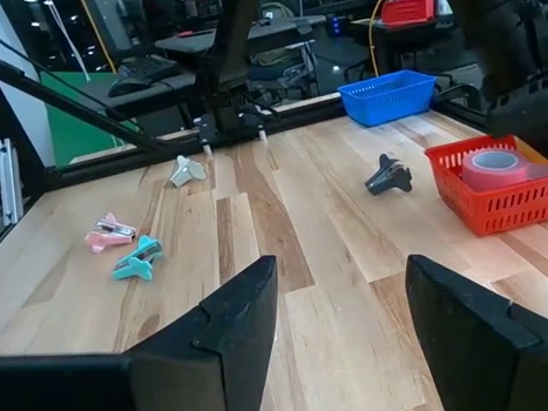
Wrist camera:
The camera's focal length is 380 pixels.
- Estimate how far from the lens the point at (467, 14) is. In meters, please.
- 0.300 m or so.
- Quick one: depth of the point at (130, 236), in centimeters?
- Somewhere near 49.5 cm.
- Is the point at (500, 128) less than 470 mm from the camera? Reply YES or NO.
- YES
